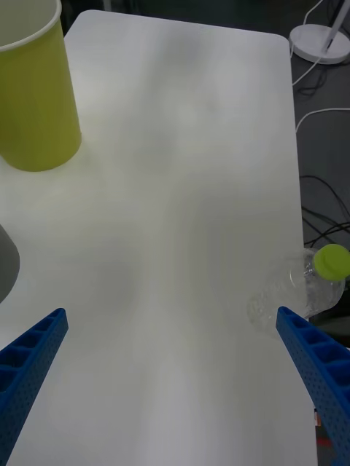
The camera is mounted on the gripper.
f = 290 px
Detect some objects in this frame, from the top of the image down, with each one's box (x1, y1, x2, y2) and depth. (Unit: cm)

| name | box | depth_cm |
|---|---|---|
| yellow-green paper cup | [0, 0, 81, 171] | 45.2 |
| white lamp stand | [289, 0, 350, 65] | 206.6 |
| black cable | [296, 66, 328, 98] | 187.8 |
| black cable | [301, 206, 338, 226] | 139.7 |
| clear plastic bottle | [247, 244, 350, 336] | 26.8 |

